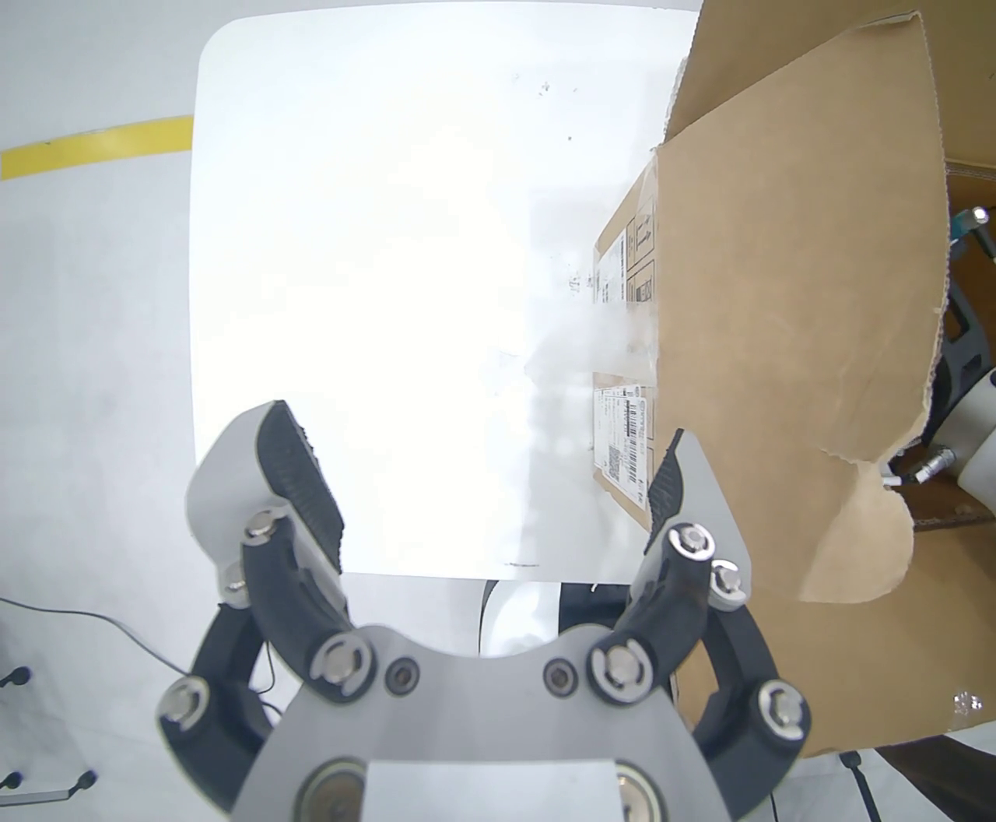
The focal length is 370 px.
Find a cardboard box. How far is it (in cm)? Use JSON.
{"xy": [794, 192], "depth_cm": 14.1}
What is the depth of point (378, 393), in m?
0.389
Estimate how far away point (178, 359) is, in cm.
99.5
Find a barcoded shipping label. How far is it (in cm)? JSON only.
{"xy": [620, 409], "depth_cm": 29.5}
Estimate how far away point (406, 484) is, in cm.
39.7
